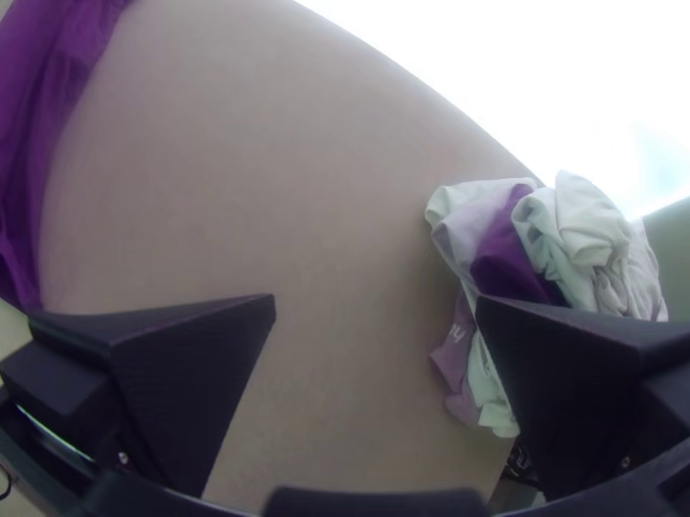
Pixel (296, 138) or pixel (174, 268): which one is farther away from the camera?
=> pixel (296, 138)
Next: pixel (199, 186) or pixel (563, 25), which is closer to the camera?
=> pixel (199, 186)
Find the depth of pixel (593, 33). Use mm.
=> around 349 mm
What's the z-distance of pixel (611, 87) from the camera? Use mm.
=> around 408 mm
